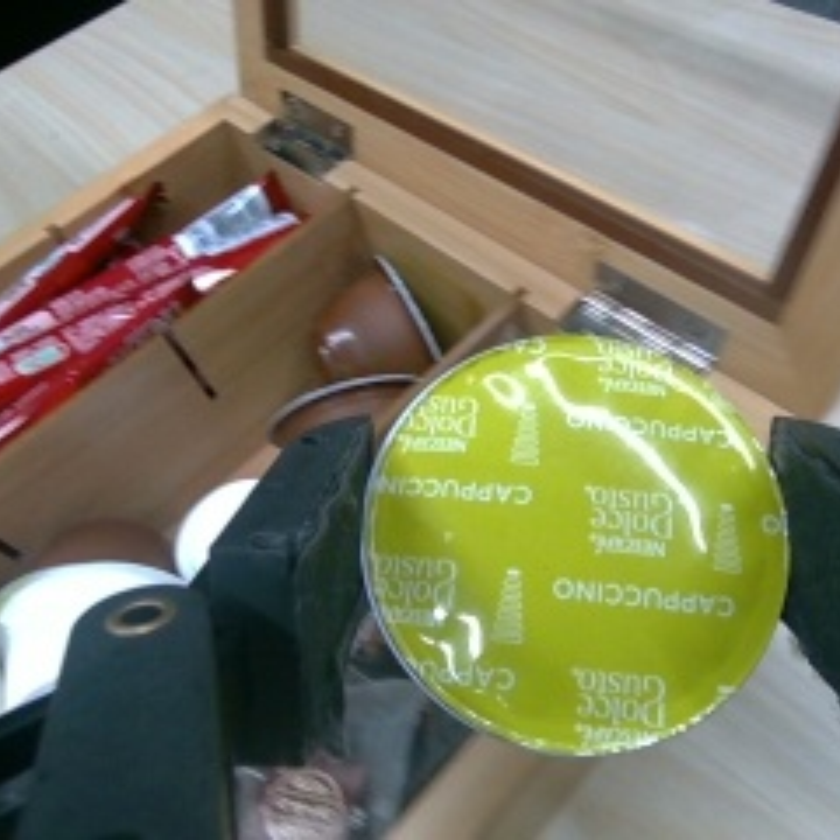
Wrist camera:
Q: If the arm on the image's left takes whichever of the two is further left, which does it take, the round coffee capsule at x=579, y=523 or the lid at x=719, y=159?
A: The round coffee capsule
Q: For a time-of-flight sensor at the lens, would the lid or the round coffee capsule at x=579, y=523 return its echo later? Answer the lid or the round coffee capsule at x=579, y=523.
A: The lid
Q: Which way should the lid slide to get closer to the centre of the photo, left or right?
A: Left
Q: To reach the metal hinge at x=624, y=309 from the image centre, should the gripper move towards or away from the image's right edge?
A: Towards
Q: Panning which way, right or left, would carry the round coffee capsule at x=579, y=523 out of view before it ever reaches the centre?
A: Left
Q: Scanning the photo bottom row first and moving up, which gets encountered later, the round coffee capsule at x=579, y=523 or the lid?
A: The lid
